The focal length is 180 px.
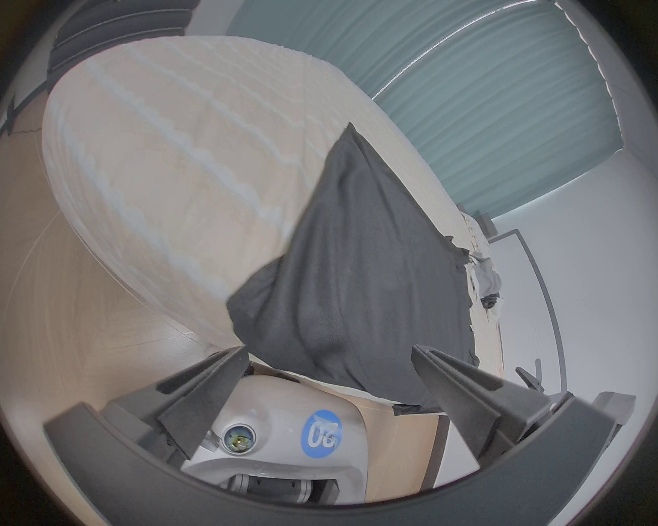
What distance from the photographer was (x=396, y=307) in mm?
212

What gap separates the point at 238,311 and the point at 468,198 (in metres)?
2.21

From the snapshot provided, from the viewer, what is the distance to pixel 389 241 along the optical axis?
247 mm

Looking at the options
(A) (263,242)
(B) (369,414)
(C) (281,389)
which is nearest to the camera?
(A) (263,242)

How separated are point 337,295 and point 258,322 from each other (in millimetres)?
73

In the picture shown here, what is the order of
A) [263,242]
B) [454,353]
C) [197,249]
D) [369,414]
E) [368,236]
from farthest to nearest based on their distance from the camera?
[369,414] > [454,353] > [368,236] > [263,242] > [197,249]

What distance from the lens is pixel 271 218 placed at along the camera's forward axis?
0.15 metres

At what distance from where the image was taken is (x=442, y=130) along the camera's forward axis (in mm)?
1135

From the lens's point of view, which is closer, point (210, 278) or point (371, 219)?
point (210, 278)

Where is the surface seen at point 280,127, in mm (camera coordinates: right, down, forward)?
(-62, -177, 194)

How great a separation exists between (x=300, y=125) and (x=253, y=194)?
0.16 metres

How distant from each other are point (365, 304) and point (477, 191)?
82.01 inches

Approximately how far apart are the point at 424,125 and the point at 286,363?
6.020ft

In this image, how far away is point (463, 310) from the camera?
0.41 metres

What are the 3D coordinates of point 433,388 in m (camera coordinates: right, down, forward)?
(0.050, 0.059, 0.066)

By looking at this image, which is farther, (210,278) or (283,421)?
(283,421)

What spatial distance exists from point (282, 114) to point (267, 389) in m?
0.43

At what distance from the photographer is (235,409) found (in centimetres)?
19.8

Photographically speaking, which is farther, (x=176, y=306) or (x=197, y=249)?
(x=176, y=306)

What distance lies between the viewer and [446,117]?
104.1 cm

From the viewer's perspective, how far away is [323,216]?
170 mm

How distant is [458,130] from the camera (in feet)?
3.53

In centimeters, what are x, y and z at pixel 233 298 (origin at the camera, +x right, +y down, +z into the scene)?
(-6.8, 2.5, 11.9)
